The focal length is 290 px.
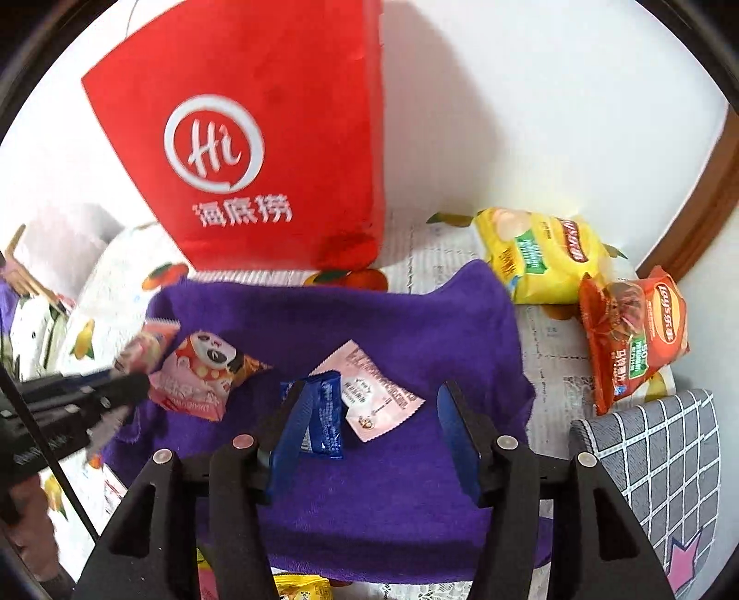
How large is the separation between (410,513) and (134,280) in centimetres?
42.7

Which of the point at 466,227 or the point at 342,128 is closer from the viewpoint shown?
the point at 342,128

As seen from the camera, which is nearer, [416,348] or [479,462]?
[479,462]

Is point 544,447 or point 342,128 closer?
point 342,128

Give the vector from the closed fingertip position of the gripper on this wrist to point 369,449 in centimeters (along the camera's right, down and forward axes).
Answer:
(-0.5, 6.1, 5.9)

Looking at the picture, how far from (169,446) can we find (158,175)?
23.3 cm

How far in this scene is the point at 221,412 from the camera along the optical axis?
0.18 metres

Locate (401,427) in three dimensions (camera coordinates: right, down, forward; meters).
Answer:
(0.020, 0.083, 0.197)

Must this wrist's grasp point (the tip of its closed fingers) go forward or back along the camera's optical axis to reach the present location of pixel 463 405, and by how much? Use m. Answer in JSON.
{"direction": "back", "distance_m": 0.037}

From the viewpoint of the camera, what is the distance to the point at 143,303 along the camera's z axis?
269mm

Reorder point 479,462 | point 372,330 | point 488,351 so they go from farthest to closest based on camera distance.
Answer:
point 372,330 → point 488,351 → point 479,462

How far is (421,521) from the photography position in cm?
15.9

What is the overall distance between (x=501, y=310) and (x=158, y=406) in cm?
31.0

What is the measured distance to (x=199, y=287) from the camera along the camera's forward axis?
23.2 centimetres

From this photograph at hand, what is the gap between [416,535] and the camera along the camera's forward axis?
0.15m

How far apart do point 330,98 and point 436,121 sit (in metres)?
0.16

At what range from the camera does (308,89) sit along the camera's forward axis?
0.12 metres

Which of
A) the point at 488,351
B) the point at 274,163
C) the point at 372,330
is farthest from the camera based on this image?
the point at 372,330

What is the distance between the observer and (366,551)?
0.15m

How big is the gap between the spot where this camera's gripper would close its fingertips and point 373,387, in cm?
6.8

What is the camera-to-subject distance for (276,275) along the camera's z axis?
0.28 m

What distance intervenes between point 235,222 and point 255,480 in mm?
217

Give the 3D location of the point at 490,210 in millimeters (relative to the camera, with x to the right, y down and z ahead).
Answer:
(118, -106, 260)

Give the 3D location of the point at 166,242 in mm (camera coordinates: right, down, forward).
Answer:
(-307, -105, 326)

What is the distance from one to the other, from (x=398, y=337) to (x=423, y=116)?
0.716 ft

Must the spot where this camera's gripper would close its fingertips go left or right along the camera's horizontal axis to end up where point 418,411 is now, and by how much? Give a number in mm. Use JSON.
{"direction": "right", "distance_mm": 32}

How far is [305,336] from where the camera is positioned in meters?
0.23
